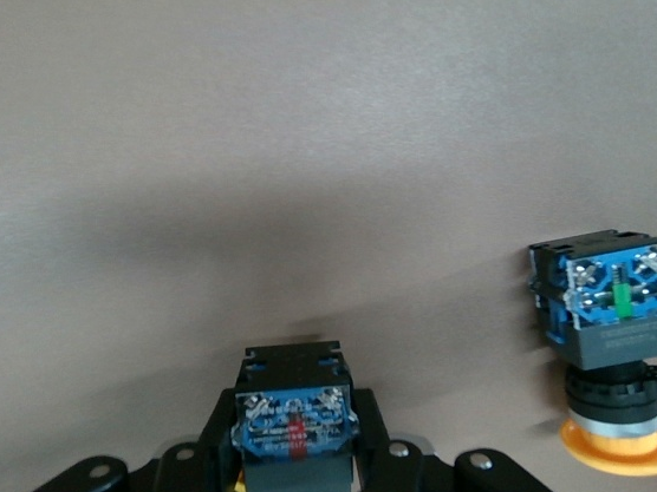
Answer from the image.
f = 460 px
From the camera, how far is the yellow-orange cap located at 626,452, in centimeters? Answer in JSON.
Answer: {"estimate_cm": 15.1}
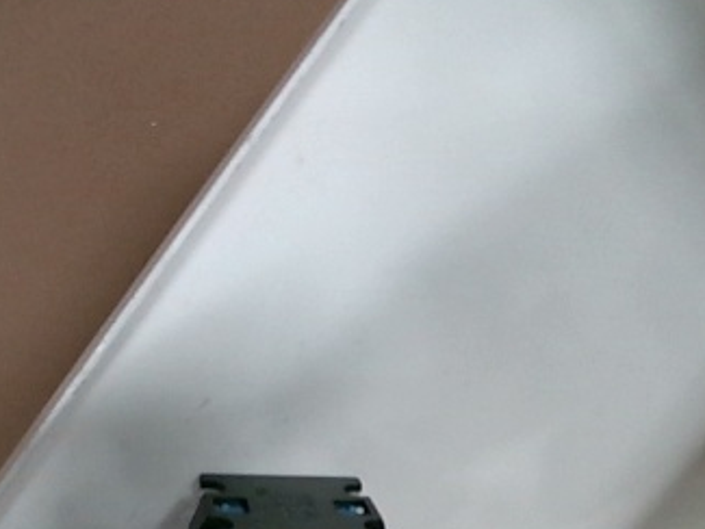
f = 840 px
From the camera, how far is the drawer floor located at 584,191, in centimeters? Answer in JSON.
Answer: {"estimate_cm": 17.3}
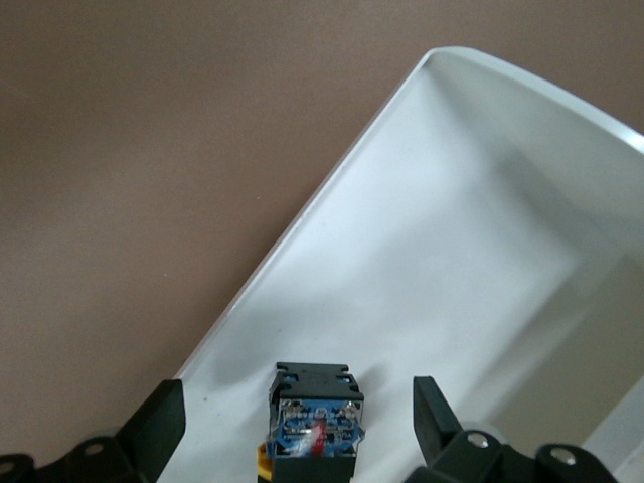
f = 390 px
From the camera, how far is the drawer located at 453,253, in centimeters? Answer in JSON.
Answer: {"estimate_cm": 18.1}
